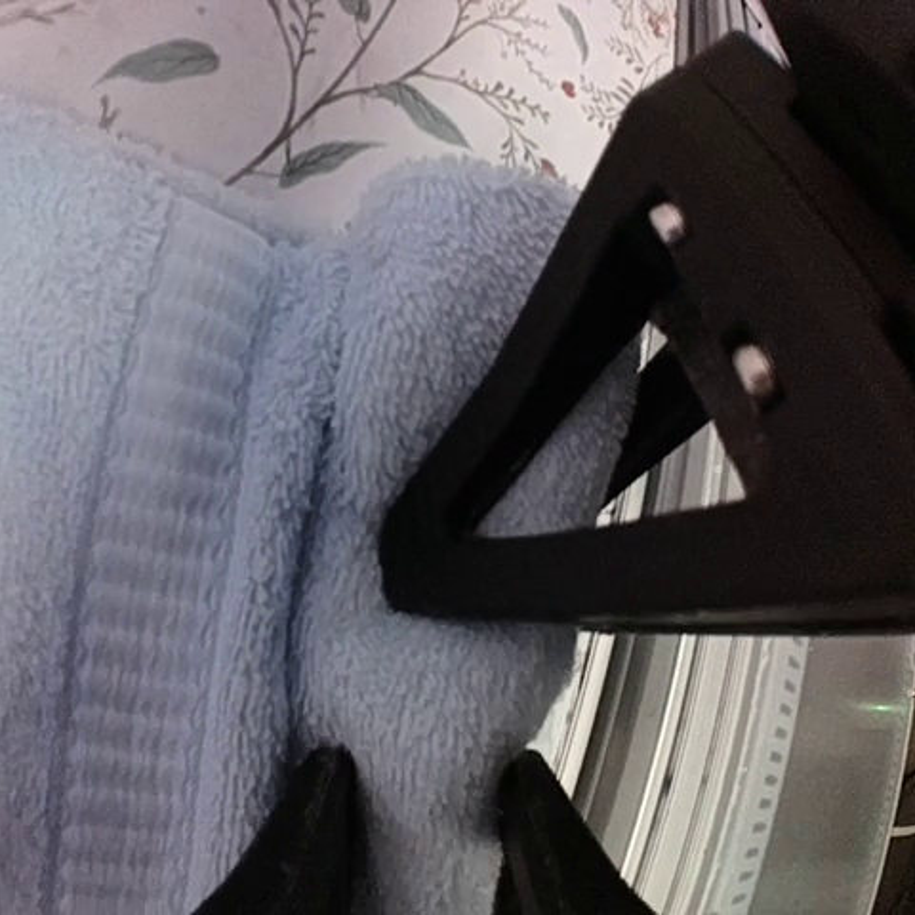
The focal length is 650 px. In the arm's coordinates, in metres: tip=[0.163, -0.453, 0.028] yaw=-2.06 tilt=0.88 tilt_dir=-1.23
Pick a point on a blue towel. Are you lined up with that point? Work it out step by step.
Blue towel: pixel (128, 410)
Where the gripper would land if it went straight down: (423, 777)
Error right in the picture ~ -0.043 m
Error up in the picture ~ 0.055 m
Picture right, in the arm's axes = (cos(yaw), sin(yaw)) = (cos(-2.06), sin(-2.06)) = (-0.470, -0.883)
Picture up, in the arm's axes = (-sin(yaw), cos(yaw)) = (0.883, -0.470)
Move = error right * picture right + error up * picture up = -0.043 * (-0.470, -0.883) + 0.055 * (0.883, -0.470) = (0.069, 0.012) m
Goal = tip + move = (0.163, -0.453) + (0.069, 0.012) = (0.232, -0.441) m
Distance to move = sqrt(0.069**2 + 0.012**2) = 0.070 m
Lined up (within 0.02 m)? 0.070 >= 0.02, so no
